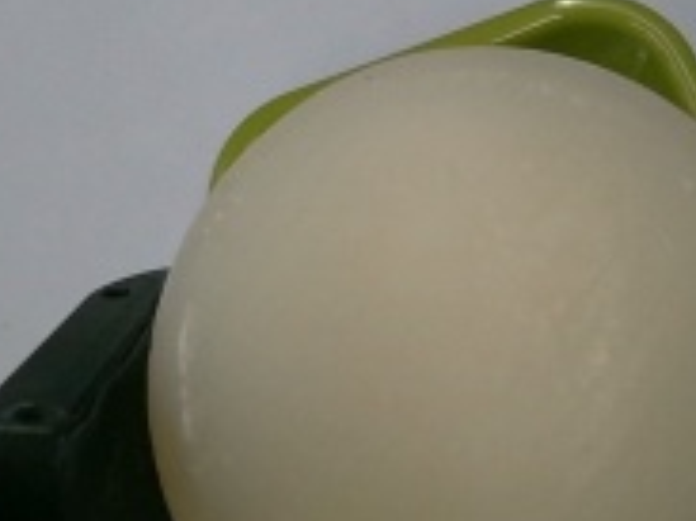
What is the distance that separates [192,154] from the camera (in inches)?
7.56

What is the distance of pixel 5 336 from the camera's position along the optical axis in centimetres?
18.7

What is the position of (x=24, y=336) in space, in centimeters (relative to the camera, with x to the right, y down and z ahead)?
(-7.1, 1.7, 18.6)

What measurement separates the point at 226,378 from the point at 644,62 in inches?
4.34

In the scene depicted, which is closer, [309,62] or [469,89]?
[469,89]

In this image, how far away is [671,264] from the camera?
0.233ft

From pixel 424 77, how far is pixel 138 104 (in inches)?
5.28

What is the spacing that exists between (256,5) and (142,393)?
140 mm

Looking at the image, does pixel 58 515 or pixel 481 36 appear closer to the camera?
pixel 58 515

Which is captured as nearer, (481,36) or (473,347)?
(473,347)

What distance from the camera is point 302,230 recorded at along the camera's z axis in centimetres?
7.4

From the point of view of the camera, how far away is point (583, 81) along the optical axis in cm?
7.5

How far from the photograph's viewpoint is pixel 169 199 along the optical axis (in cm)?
19.0

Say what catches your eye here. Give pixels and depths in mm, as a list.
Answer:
- dish [614, 36]: 151 mm

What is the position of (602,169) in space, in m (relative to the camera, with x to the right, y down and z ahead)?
(0.022, -0.008, 0.071)

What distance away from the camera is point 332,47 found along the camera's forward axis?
0.638 feet

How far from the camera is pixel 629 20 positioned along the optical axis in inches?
5.85

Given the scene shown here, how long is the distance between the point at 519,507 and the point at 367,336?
1.9 cm
